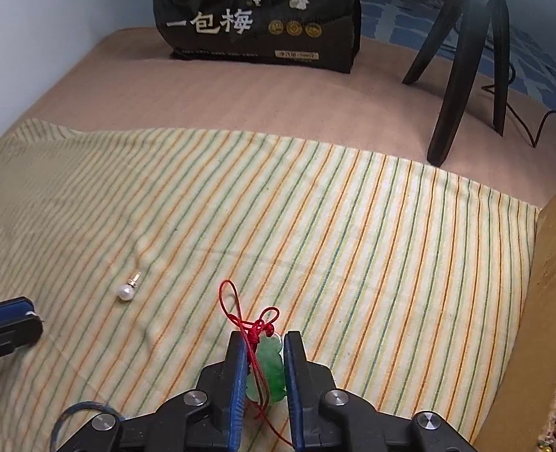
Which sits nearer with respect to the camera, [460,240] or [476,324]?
[476,324]

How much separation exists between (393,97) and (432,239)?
16.9 cm

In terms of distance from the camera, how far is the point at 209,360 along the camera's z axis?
0.423 feet

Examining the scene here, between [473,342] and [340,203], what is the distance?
11.1 centimetres

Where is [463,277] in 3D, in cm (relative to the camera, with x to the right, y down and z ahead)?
(10.6, 2.6, 14.7)

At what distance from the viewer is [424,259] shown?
0.507 feet

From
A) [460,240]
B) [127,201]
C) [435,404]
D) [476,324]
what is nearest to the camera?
[435,404]

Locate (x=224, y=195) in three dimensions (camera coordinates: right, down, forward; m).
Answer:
(-0.033, -0.019, 0.187)

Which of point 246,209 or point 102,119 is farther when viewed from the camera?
point 102,119

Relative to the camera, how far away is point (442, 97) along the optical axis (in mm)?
267

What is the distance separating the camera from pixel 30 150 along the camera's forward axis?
247 mm

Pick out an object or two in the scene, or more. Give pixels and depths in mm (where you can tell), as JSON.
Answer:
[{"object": "green jade pendant", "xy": [271, 370], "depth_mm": 115}, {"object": "red cord", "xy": [254, 334]}]

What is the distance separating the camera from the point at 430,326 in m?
0.133

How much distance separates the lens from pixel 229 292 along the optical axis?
15.0cm

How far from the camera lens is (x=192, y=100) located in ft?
0.866

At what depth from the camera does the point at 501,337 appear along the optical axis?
12.4 cm

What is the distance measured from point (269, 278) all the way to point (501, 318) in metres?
0.136

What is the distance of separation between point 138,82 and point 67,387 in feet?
1.067
